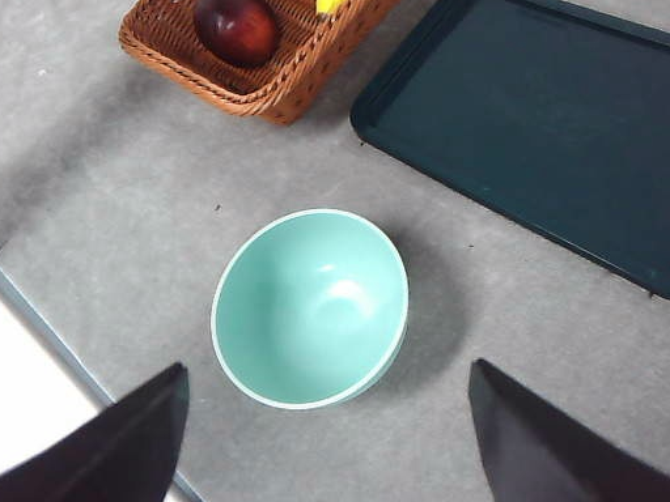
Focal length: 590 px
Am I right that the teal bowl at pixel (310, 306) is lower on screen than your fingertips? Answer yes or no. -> No.
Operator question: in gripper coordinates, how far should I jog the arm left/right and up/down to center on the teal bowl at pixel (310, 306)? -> It's 1.1 centimeters left and 11.1 centimeters down in the gripper's frame.
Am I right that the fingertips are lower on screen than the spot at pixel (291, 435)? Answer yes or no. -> No.
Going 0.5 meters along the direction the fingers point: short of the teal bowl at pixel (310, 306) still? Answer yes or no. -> No
